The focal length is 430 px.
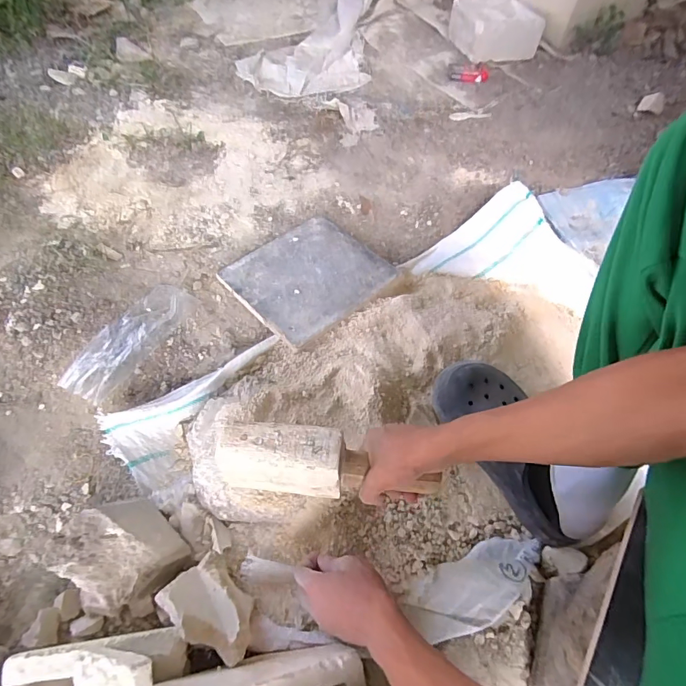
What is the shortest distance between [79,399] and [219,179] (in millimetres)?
533

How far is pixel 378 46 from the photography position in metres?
1.245

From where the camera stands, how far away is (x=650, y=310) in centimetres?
37.1

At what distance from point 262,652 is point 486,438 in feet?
1.166

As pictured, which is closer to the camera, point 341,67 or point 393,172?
point 393,172

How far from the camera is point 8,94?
1007mm

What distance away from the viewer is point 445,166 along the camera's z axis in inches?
38.74

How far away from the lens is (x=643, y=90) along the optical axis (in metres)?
1.193

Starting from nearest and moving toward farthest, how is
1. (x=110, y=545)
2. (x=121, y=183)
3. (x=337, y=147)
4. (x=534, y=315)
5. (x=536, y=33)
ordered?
(x=110, y=545) → (x=534, y=315) → (x=121, y=183) → (x=337, y=147) → (x=536, y=33)

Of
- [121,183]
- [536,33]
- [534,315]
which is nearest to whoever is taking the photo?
[534,315]

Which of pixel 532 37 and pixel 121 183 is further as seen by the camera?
pixel 532 37

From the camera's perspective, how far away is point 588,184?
940 millimetres

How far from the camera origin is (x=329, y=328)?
70.5cm

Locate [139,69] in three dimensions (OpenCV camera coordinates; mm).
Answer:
(-521, -701, 1100)

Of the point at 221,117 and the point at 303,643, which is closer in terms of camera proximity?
the point at 303,643

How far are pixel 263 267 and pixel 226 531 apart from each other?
0.451 meters

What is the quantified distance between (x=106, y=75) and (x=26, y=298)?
27.30 inches

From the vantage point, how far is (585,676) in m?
0.396

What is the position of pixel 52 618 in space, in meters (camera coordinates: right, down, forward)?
(-0.345, 0.327, 0.511)

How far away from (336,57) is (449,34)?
0.448 meters

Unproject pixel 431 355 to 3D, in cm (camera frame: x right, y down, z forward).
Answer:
(13.3, 1.8, 64.9)

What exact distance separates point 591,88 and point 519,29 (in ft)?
0.908

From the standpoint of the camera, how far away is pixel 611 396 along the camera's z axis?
343 millimetres
